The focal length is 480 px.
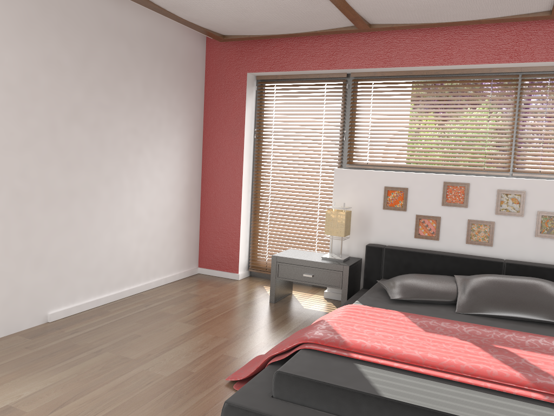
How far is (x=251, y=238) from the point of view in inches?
200

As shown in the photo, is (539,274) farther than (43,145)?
Yes

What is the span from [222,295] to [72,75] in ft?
7.24

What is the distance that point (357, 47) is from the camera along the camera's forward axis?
14.1 feet

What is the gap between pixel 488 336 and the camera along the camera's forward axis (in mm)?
2639

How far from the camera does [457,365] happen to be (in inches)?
85.9

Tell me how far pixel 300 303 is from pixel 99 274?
1.72 meters

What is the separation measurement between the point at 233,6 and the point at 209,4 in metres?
0.18

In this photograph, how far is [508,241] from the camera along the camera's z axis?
379cm

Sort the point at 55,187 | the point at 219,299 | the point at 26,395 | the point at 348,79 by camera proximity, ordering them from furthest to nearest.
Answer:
the point at 348,79 > the point at 219,299 > the point at 55,187 > the point at 26,395

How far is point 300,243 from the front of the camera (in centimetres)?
486

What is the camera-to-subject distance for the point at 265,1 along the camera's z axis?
3.33 m

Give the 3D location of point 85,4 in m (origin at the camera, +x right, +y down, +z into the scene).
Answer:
(-1.41, -1.50, 3.53)

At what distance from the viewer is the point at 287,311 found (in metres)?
4.01

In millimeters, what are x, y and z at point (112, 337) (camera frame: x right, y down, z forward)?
(-1112, 875, 3239)

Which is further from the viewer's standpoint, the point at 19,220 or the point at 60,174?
the point at 60,174

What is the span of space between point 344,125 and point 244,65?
3.85 feet

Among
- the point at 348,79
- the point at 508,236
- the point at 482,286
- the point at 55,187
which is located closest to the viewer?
the point at 482,286

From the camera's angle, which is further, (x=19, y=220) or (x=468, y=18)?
(x=468, y=18)

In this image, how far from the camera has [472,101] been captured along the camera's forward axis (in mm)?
4097

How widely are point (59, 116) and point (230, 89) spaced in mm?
1898

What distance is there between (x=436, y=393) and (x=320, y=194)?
2.88m

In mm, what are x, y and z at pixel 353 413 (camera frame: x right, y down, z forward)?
(316, 851, 1994)
